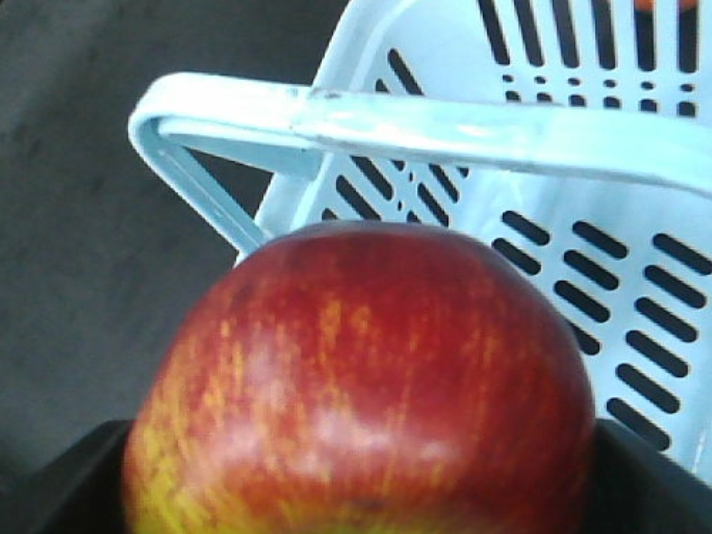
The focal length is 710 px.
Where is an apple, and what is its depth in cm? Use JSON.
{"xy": [358, 456], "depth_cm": 8.9}
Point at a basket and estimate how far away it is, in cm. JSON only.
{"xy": [614, 143], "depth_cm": 14.4}
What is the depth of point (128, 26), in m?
0.636
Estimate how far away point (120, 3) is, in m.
0.650
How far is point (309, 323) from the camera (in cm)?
9.8
